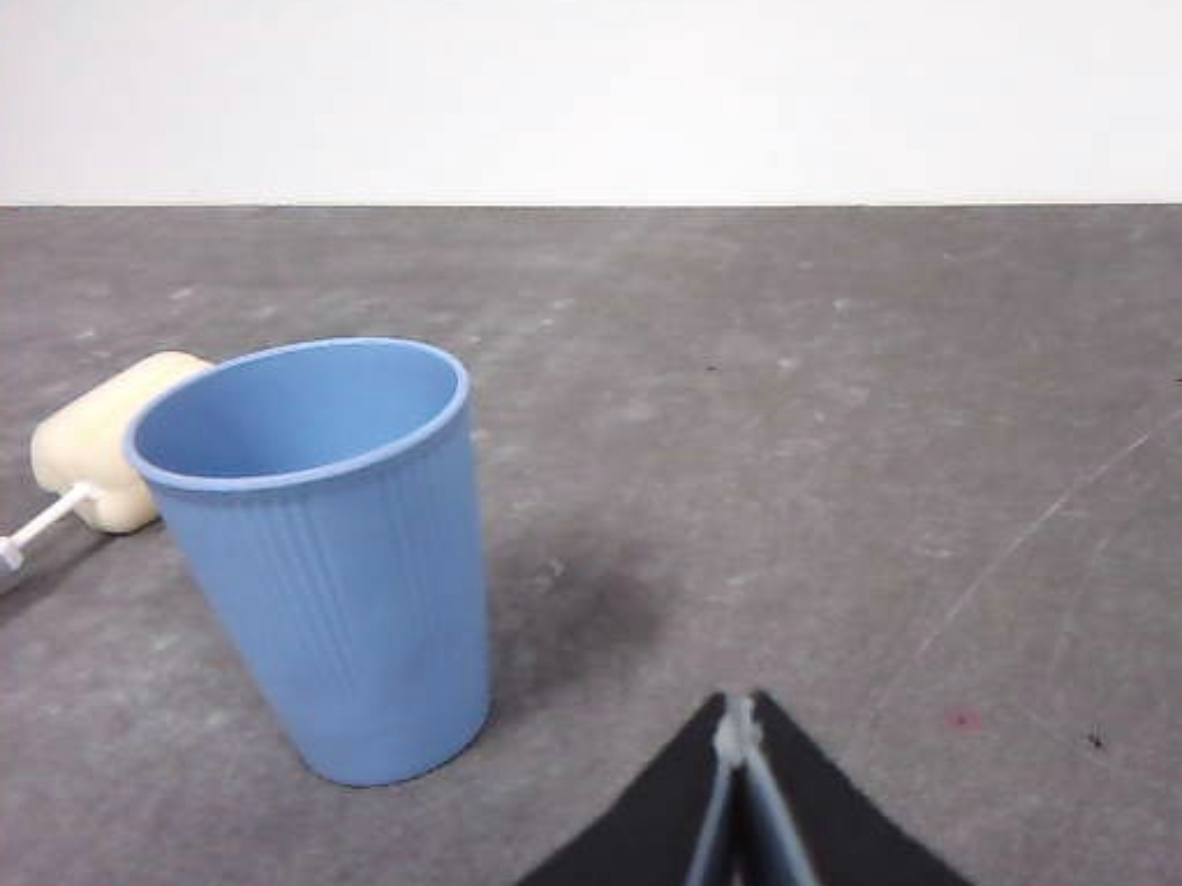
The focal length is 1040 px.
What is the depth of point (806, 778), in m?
0.10
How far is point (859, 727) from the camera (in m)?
0.30
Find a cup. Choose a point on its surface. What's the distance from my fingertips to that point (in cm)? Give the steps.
Where the fingertips would meet: pixel (739, 718), depth ≈ 13.4 cm
Cup: pixel (355, 653), depth ≈ 26.1 cm
Forward = object depth - fingertip depth = 26.1 - 13.4 = 12.7 cm
Right of the fingertips ≈ -9.6 cm
Down from the fingertips ≈ 0.8 cm
Distance = sqrt(forward^2 + right^2 + down^2) = sqrt(12.7^2 + (-9.6)^2 + 0.8^2) = 15.9 cm
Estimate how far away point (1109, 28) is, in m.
0.64
